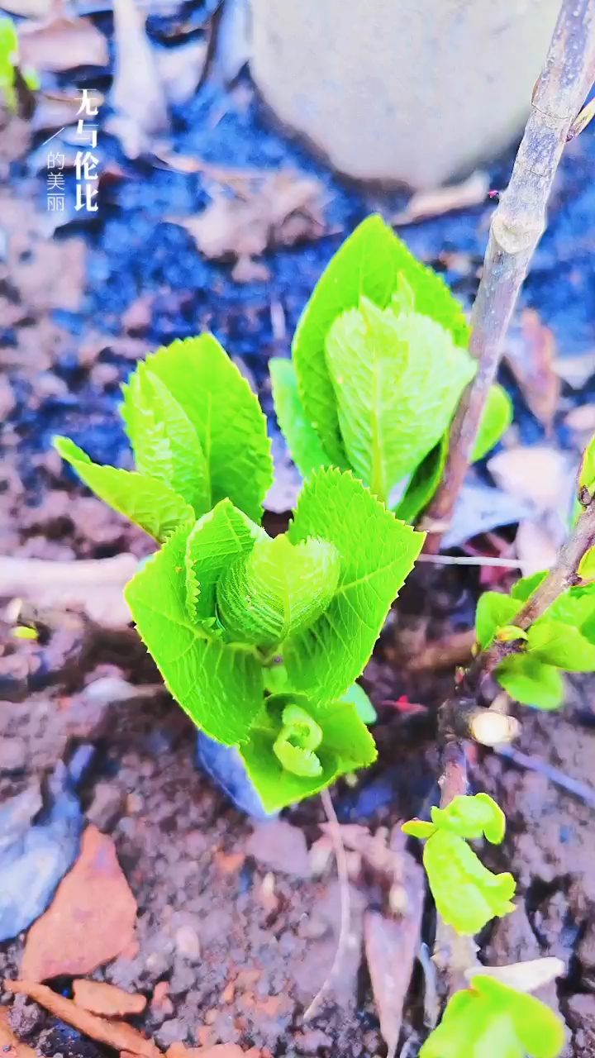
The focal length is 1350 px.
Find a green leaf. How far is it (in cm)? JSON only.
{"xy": [345, 292], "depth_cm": 33.1}
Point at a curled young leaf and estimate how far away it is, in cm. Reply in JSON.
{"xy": [277, 589], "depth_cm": 29.4}
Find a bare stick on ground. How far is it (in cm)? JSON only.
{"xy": [345, 905], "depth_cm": 34.6}
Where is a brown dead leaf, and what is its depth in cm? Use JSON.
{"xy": [83, 917], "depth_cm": 34.2}
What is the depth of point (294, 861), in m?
0.352
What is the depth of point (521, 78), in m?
0.454
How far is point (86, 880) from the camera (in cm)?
34.6
